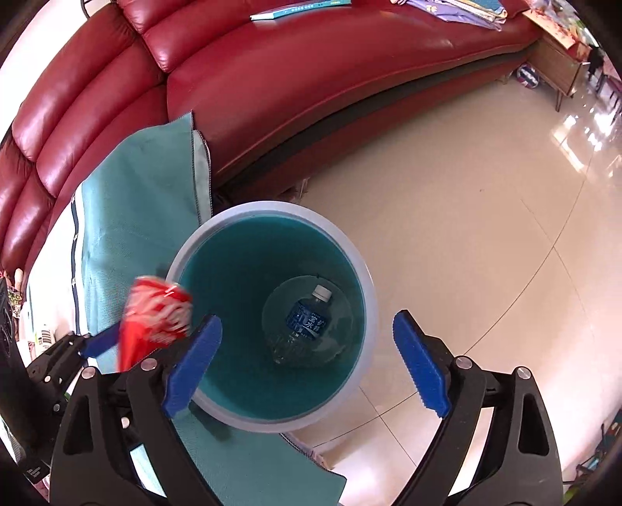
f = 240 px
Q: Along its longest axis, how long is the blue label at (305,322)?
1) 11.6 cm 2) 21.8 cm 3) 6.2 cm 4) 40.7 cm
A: 3
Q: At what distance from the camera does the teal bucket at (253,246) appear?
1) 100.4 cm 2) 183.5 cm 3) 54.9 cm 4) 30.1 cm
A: 4
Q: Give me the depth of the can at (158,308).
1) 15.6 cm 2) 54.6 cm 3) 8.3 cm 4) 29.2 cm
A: 1
